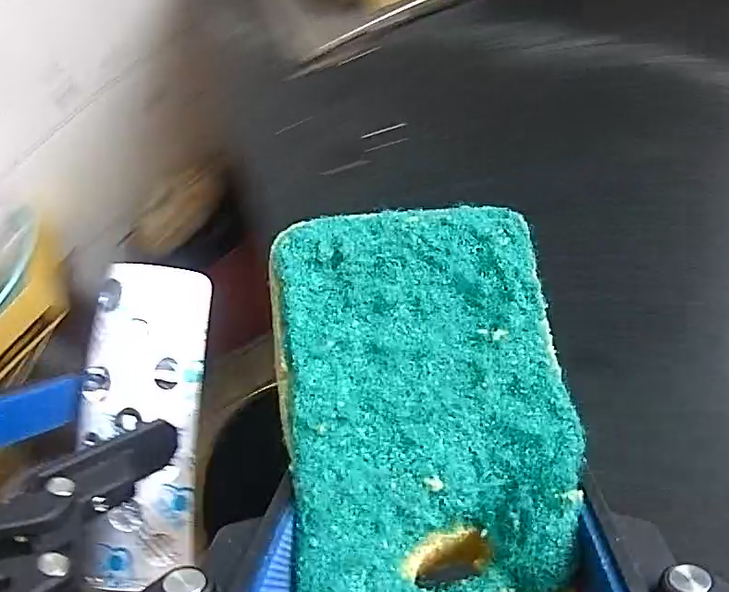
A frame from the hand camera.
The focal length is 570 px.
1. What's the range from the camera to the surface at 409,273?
4.8 inches
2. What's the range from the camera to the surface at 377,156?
12.2 inches
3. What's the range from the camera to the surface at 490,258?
4.8 inches
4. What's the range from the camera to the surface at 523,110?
11.4 inches
